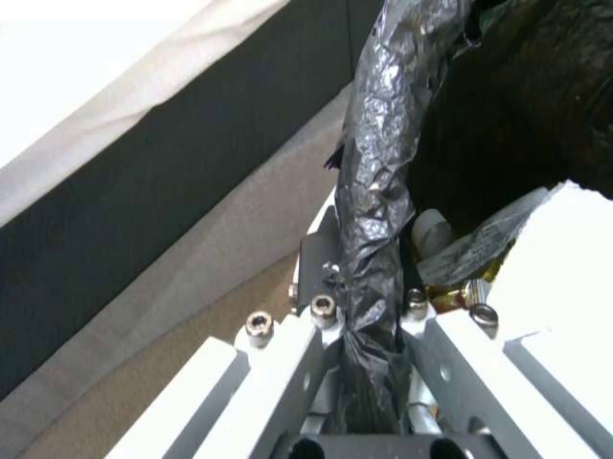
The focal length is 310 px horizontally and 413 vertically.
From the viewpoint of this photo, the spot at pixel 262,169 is 41 centimeters away.
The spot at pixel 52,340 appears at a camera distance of 33 centimeters.
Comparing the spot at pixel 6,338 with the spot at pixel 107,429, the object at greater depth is the spot at pixel 107,429.
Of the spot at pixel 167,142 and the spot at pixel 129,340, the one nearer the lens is the spot at pixel 167,142.
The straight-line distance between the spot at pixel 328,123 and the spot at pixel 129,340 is 39 centimeters.
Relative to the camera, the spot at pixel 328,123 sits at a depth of 43 centimeters.
